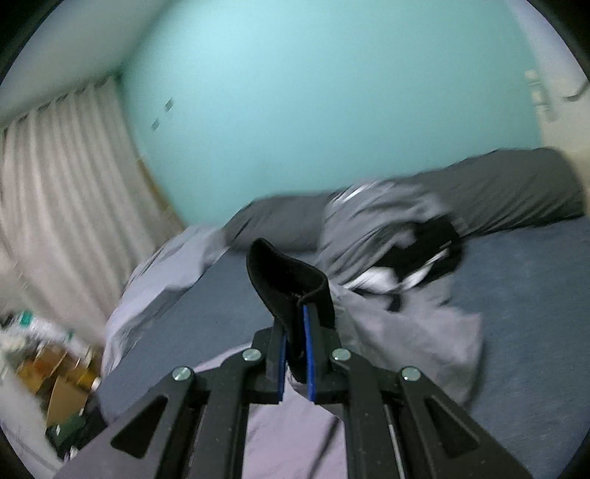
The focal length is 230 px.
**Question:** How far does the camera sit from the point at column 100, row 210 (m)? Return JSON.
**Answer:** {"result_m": 1.382}

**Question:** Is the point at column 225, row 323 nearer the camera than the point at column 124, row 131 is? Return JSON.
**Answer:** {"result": true}

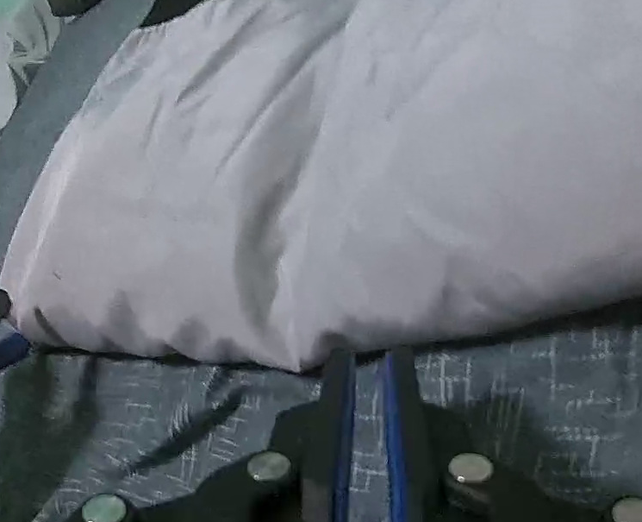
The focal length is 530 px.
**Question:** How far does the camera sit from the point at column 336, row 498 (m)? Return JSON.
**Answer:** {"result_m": 0.081}

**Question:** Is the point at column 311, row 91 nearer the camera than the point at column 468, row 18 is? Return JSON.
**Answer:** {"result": false}

